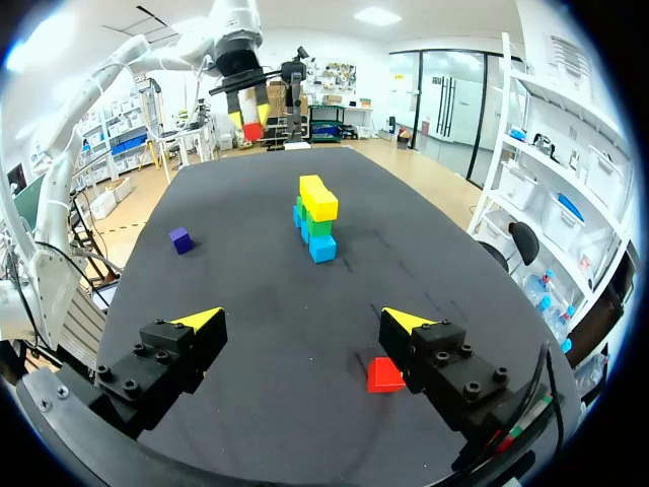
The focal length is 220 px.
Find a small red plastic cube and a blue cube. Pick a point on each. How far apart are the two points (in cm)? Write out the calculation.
Small red plastic cube: pixel (383, 375), depth ≈ 15.3 cm
Blue cube: pixel (320, 246), depth ≈ 29.6 cm
Offset in the image plane ≈ 12.1 cm
Depth offset = 29.6 − 15.3 = 14.3 cm
Distance = √(offset in the image plane² + depth offset²) = √(12.1² + 14.3²) = 18.7 cm
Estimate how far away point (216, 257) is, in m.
0.313
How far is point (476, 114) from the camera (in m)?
2.278
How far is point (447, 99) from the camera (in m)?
2.712
